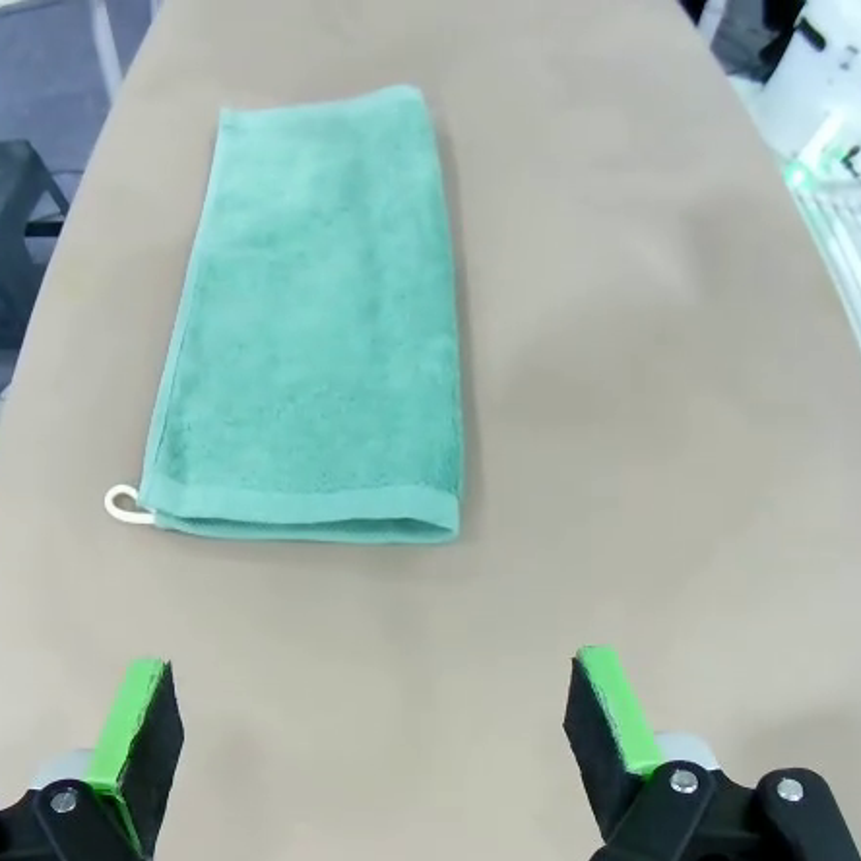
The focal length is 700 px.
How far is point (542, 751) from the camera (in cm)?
32.1
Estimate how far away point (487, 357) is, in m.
0.418
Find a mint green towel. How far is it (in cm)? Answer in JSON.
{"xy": [307, 421], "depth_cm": 38.7}
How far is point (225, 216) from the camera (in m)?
0.464
